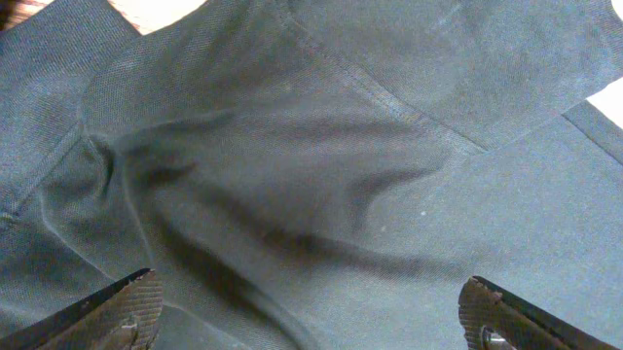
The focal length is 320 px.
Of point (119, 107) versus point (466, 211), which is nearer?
point (119, 107)

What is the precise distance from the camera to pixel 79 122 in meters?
0.17

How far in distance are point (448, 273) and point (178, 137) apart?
0.614 feet

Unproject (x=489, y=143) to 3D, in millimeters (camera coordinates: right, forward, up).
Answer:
(108, 193, 20)

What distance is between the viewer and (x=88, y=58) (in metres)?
0.16

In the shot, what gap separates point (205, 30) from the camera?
167 mm

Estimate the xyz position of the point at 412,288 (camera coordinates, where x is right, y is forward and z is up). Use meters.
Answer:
(0.065, 0.205, -0.073)

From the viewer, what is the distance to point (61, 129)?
169 millimetres

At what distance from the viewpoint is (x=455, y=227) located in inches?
7.90

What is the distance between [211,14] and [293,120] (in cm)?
7.0

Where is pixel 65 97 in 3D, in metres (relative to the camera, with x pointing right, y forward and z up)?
(-0.132, 0.166, 0.042)

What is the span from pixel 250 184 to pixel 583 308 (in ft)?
0.81

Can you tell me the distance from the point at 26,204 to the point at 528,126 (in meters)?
0.30

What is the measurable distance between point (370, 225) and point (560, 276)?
0.461 feet

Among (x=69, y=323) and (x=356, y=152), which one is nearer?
(x=69, y=323)

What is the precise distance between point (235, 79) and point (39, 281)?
0.537 feet

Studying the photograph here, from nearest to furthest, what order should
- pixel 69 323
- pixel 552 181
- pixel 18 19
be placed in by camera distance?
pixel 69 323 < pixel 18 19 < pixel 552 181

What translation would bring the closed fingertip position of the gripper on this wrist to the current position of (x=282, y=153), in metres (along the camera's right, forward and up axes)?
(-0.016, 0.087, 0.047)

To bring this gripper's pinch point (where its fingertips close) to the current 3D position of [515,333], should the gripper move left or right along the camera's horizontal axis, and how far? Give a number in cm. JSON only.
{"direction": "right", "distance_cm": 4.7}

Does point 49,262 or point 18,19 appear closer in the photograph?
point 18,19

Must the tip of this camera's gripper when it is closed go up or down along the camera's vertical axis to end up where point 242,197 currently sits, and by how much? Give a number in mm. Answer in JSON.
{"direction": "up", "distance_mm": 21}

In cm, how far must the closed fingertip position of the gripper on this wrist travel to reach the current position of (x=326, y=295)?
11.4

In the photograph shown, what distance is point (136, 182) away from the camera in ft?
0.58

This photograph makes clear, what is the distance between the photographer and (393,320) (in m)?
0.21

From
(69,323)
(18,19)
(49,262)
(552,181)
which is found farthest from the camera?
(552,181)

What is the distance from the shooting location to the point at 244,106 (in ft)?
0.58

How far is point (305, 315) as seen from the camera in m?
0.20
